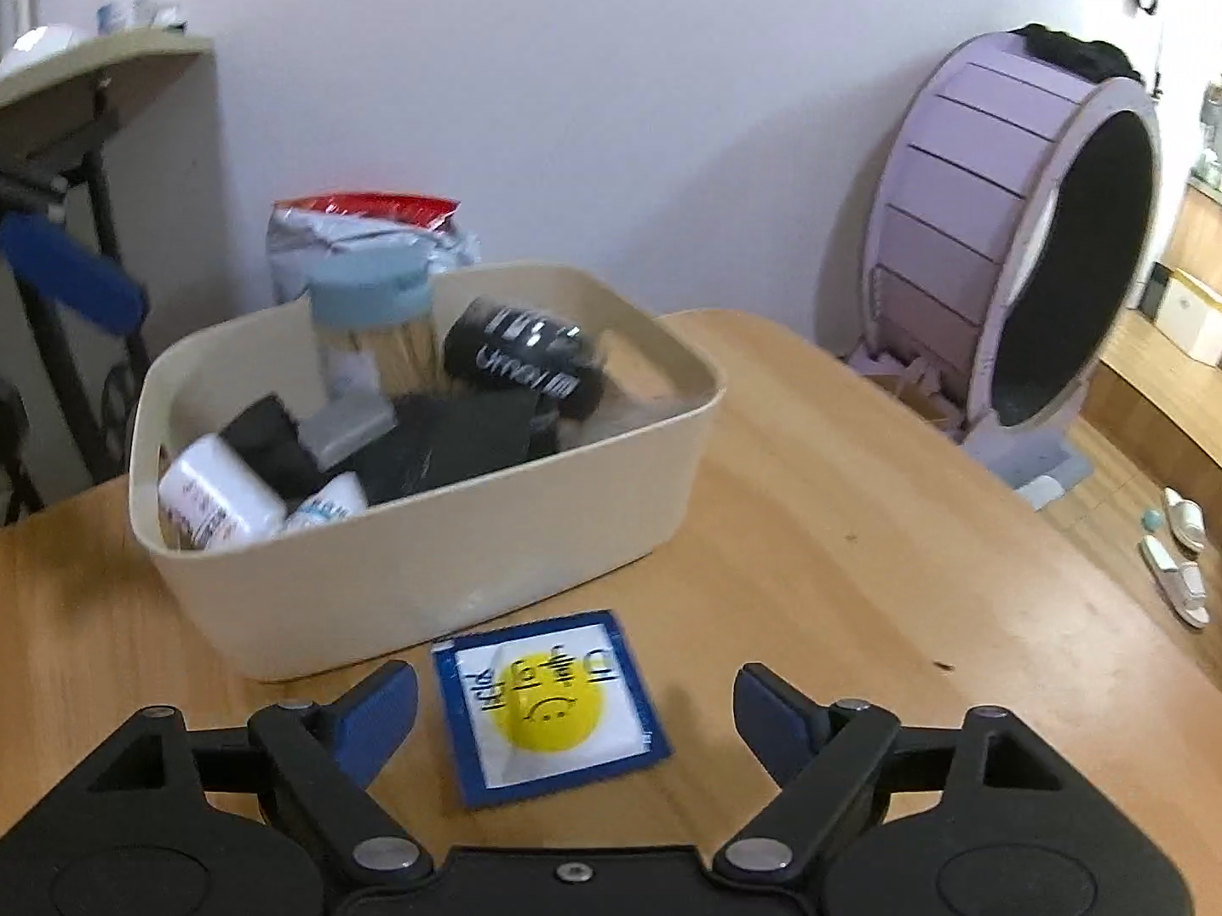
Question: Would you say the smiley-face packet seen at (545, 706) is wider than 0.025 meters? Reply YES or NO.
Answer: YES

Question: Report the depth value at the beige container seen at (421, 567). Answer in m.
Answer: Roughly 0.164 meters from the viewpoint.

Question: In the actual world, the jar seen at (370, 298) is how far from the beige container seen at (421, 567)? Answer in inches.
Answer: Straight line: 3.7 inches.

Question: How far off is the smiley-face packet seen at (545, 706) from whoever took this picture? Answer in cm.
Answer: 17.6 centimeters from the camera.

